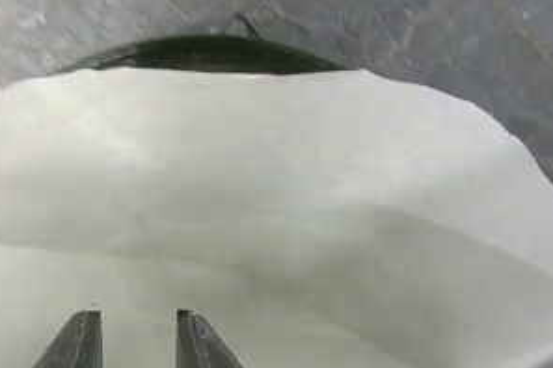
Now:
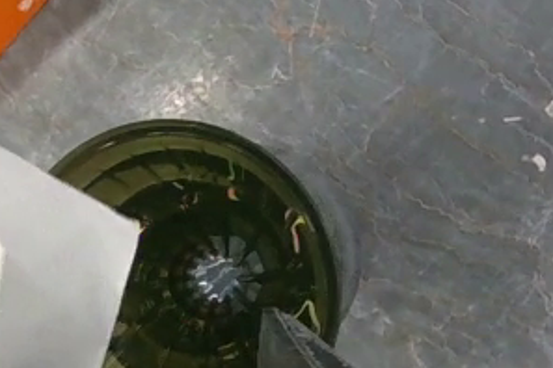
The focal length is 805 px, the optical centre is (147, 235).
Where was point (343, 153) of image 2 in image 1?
[376, 47]
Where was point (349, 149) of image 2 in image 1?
[384, 43]
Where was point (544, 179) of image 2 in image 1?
out of view
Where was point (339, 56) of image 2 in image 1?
out of view
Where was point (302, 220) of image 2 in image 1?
moved
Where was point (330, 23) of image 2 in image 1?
out of view
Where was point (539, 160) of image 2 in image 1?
out of view
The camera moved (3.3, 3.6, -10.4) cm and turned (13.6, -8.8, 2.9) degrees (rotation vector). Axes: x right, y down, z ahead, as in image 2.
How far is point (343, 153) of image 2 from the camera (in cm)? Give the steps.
In image 1: (376, 47)
Lens distortion: small
Corrected for the turn = (376, 47) rotated by (-13.6, 8.8, -2.9) degrees = (503, 222)
Parallax in x = 503 − 343 = 160 px
Pixels from centre = 503 − 147 = 356 px
Depth = (focal length × move right − pixels from centre × move ahead) ÷ parallax = (805 × 3.3 − 356 × (-10.4)) ÷ 160 = (2656.5 − (-3702.4)) ÷ 160 = 6358.9 ÷ 160 = 39.7 cm
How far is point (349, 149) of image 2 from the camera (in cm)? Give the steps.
In image 1: (384, 43)
Lens distortion: small
Corrected for the turn = (384, 43) rotated by (-13.6, 8.8, -2.9) degrees = (511, 217)
Parallax in x = 511 − 349 = 162 px
Pixels from centre = 511 − 147 = 364 px
Depth = (focal length × move right − pixels from centre × move ahead) ÷ parallax = (805 × 3.3 − 364 × (-10.4)) ÷ 162 = (2656.5 − (-3785.6)) ÷ 162 = 6442.1 ÷ 162 = 39.8 cm
